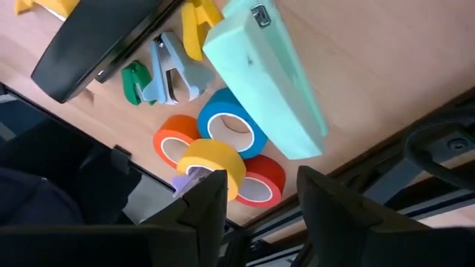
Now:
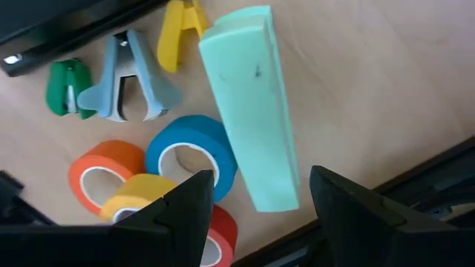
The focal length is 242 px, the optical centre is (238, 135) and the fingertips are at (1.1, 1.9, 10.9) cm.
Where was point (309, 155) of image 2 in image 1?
[331, 105]
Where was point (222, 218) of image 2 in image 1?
[267, 164]
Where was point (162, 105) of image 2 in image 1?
[198, 88]
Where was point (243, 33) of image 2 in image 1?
[229, 35]
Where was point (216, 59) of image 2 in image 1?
[218, 57]
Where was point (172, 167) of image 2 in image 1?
[219, 131]
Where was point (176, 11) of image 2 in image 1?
[189, 12]
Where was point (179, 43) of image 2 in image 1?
[199, 36]
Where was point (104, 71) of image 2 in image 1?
[154, 68]
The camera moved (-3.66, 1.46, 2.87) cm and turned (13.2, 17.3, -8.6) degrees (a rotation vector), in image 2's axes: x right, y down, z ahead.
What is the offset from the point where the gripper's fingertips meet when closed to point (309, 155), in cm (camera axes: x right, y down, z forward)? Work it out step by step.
Same point in image 1: (331, 105)
Lens distortion: small
Corrected for the turn = (331, 105) rotated by (-13.2, -17.3, 8.6) degrees = (253, 169)
Shift in x = 253 − 309 = -56 px
Pixels from centre = 253 − 238 = 15 px
Depth = (focal length × move right − pixels from centre × move ahead) ÷ shift = (242 × (-3.66) − 15 × 2.87) ÷ (-56) = (-885.72 − 43.05) ÷ (-56) = -928.77 ÷ (-56) = 16.6 cm
Right of the camera = (x − centre x) × depth ÷ focal length = (309 − 238) × 16.6 ÷ 242 = 4.9 cm
Down from the camera = (y − centre y) × depth ÷ focal length = (155 − 135) × 16.6 ÷ 242 = 1.4 cm
Offset = (right, down, depth) − fingertips = (4.9, 1.4, 16.6) − (1.1, 1.9, 10.9) = (3.8, -0.5, 5.7) cm
Between the fingers? no
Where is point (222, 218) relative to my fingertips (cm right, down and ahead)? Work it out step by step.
Same point in image 1: (267, 164)
Lens distortion: small
Corrected for the turn = (267, 164) rotated by (-13.2, -17.3, 8.6) degrees = (183, 223)
Shift in x = 183 − 222 = -39 px
Pixels from centre = 183 − 238 = -55 px
Depth = (focal length × move right − pixels from centre × move ahead) ÷ shift = (242 × (-3.66) − (-55) × 2.87) ÷ (-39) = (-885.72 − (-157.85)) ÷ (-39) = -727.87 ÷ (-39) = 18.7 cm
Right of the camera = (x − centre x) × depth ÷ focal length = (222 − 238) × 18.7 ÷ 242 = -1.2 cm
Down from the camera = (y − centre y) × depth ÷ focal length = (218 − 135) × 18.7 ÷ 242 = 6.4 cm
Offset = (right, down, depth) − fingertips = (-1.2, 6.4, 18.7) − (1.1, 1.9, 10.9) = (-2.3, 4.5, 7.8) cm
Between the fingers? no
